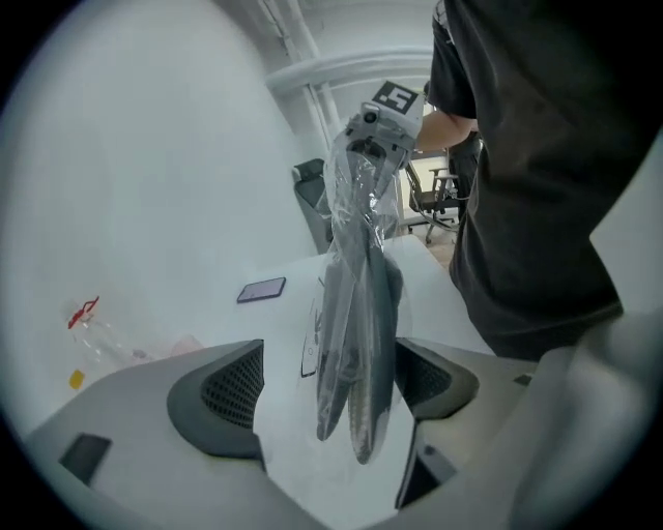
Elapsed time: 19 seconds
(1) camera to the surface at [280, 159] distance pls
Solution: About 1.044 m
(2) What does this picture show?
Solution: A hand-held or robotic gripper's camera looks over a white table as dark objects in a clear plastic bag hang from another device in front of it.
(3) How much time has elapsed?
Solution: 19 seconds have elapsed.
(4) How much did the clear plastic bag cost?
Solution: The photo can't tell me that.
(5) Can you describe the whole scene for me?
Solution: A clear plastic bag holding long, dark objects hangs from a device with a black-and-white marker, above a white table where a phone-like object lies. A person in a black top stands on the right, and office chairs are visible in the background. Grey gripper jaws with dark, textured pads frame the bottom of the view.
